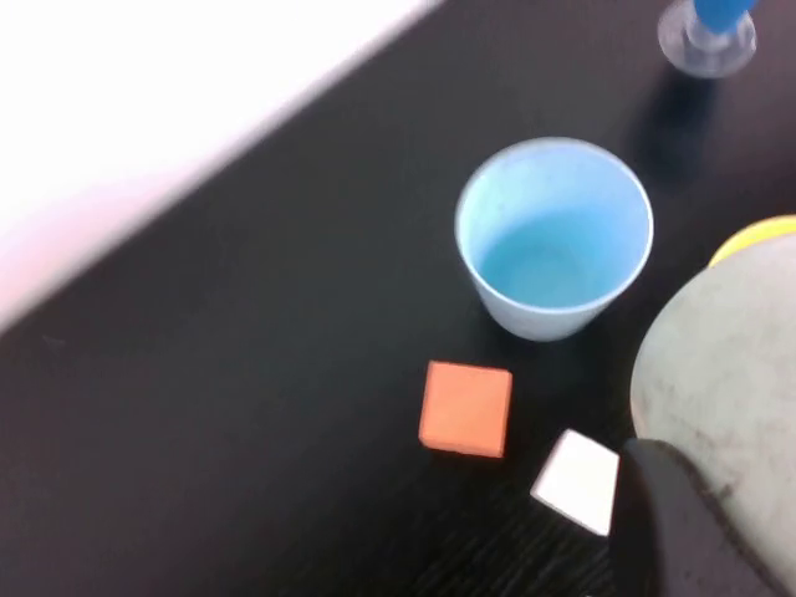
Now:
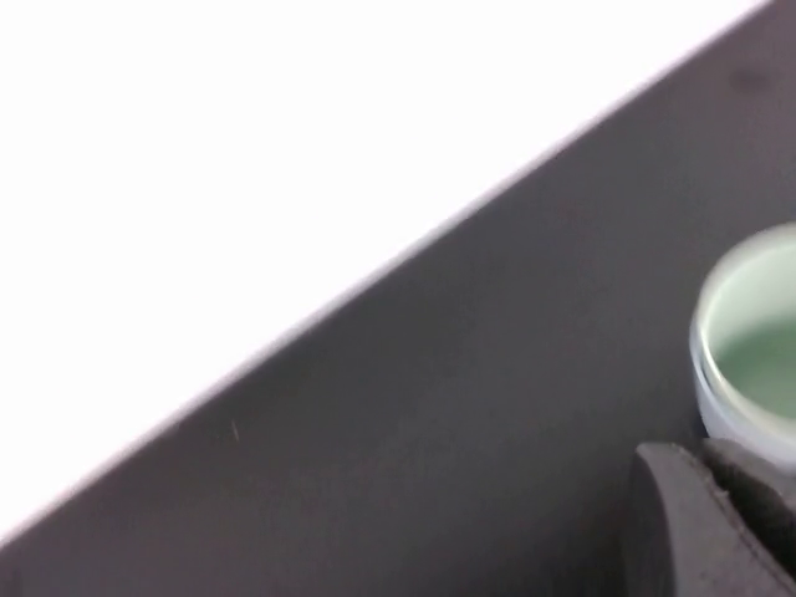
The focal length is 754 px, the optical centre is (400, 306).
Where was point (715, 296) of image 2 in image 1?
[460, 208]
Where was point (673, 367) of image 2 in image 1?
[447, 274]
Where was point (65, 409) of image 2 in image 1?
out of view
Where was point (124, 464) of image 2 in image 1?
out of view
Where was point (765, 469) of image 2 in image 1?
on the gripper
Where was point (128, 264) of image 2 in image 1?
out of view
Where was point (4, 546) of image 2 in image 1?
out of view
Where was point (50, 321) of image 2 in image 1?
out of view
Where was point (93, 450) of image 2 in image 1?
out of view
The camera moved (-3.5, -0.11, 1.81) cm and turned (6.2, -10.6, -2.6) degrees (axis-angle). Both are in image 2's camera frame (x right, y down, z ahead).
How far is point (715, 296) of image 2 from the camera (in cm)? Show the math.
Match in image 1: (460, 208)
Lens distortion: small
Without the rotation = (460, 208) rotated by (-6.2, 10.6, 2.6) degrees = (606, 295)
Shift in x = 606 - 715 = -109 px
Pixels from centre = 606 - 400 = 206 px
Depth = (focal length × move right - pixels from centre × move ahead) / shift = (754 × (-3.5) - 206 × 1.81) / (-109) = (-2639 - 372.86) / (-109) = -3011.86 / (-109) = 27.6 cm
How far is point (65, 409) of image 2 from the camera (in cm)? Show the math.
Match in image 1: out of view, so can't triangulate
Estimated depth ≈ 42.8 cm
